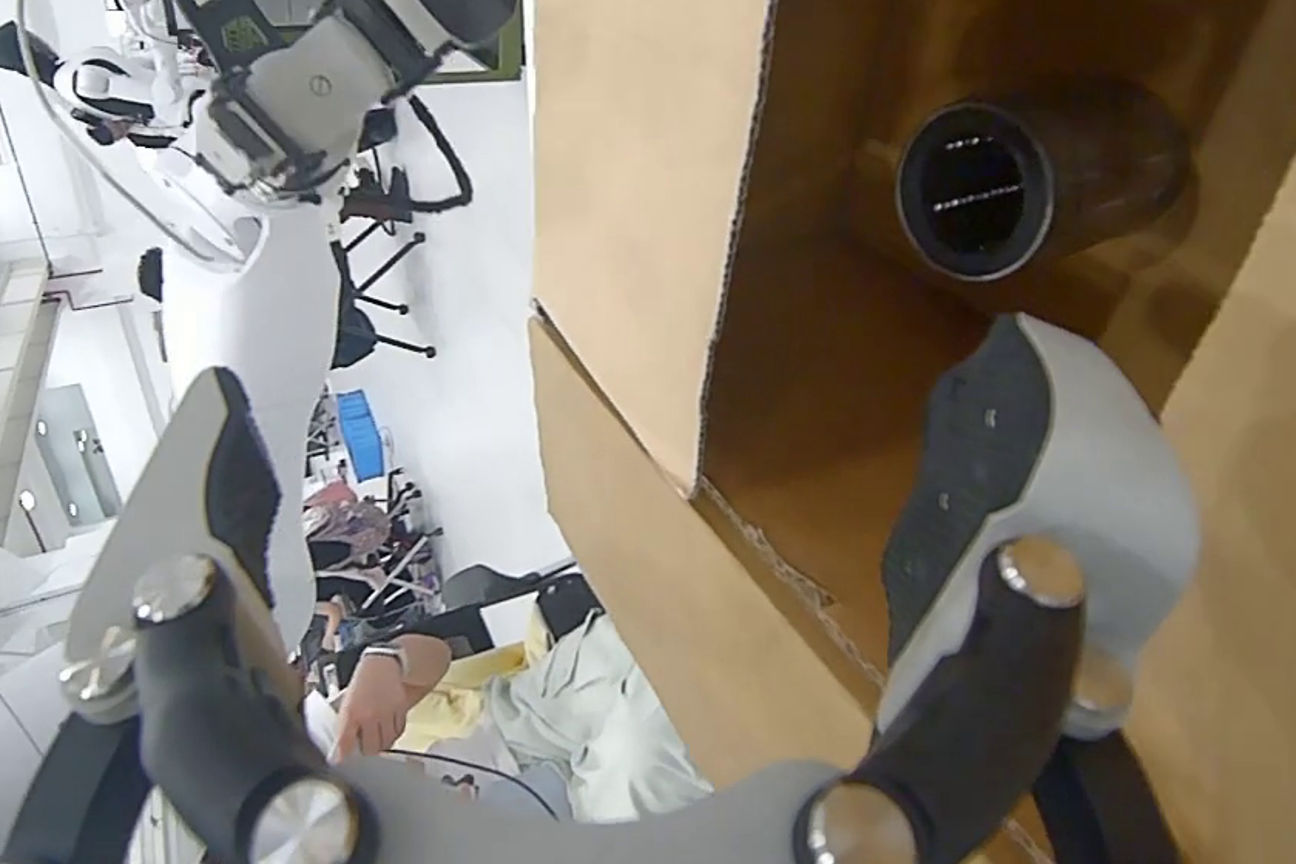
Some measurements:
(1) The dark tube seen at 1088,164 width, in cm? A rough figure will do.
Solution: I'd estimate 5 centimeters.
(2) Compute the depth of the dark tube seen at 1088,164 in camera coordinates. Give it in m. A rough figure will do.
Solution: 0.19 meters or so.
